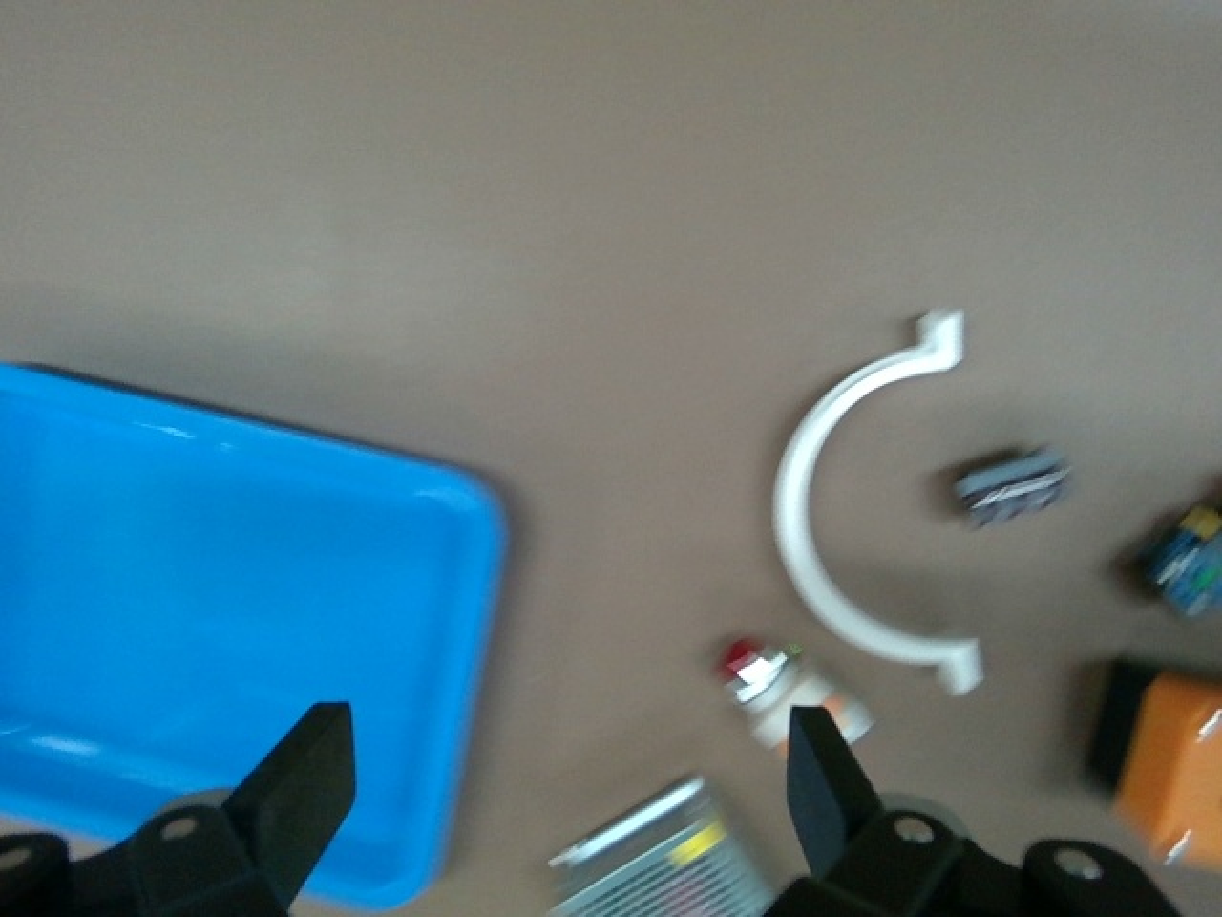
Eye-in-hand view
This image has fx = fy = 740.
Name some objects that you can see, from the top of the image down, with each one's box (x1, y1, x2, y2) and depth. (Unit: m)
- white curved plastic handle: [773, 311, 983, 695]; 0.385 m
- blue plastic tray: [0, 365, 504, 907]; 0.430 m
- small clear bottle: [720, 638, 873, 755]; 0.389 m
- orange and black box: [1090, 659, 1222, 869]; 0.375 m

